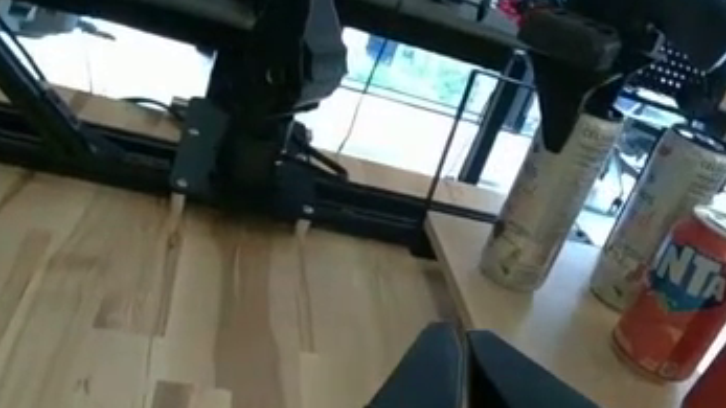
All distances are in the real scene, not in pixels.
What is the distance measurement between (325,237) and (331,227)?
1.7 cm

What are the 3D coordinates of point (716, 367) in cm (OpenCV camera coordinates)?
(23.0, 10.6, 41.9)

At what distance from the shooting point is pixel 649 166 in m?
0.534

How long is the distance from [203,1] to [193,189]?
1.543ft

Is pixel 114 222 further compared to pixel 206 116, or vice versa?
pixel 206 116

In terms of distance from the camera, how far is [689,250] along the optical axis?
44.4cm

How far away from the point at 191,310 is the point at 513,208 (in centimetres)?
25.1

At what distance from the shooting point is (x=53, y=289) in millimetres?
450

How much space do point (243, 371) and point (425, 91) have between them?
10.574 feet

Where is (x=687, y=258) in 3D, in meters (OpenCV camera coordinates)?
(0.221, 0.037, 0.445)

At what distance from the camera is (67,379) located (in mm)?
388

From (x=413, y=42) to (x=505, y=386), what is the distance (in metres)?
0.962

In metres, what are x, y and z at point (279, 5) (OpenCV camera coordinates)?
(-0.063, -0.152, 0.535)

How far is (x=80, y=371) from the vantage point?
395mm

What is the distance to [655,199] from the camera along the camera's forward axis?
0.524m

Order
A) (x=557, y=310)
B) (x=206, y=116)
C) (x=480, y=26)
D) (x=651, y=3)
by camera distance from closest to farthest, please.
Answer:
(x=651, y=3)
(x=557, y=310)
(x=206, y=116)
(x=480, y=26)

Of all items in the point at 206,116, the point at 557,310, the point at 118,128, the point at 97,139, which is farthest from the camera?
the point at 206,116

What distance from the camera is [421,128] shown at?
3361mm

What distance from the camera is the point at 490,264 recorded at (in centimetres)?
54.4

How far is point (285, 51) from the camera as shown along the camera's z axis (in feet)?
1.759

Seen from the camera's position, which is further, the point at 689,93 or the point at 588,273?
the point at 689,93

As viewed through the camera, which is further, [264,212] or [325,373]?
[264,212]

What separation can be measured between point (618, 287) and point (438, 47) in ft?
1.821
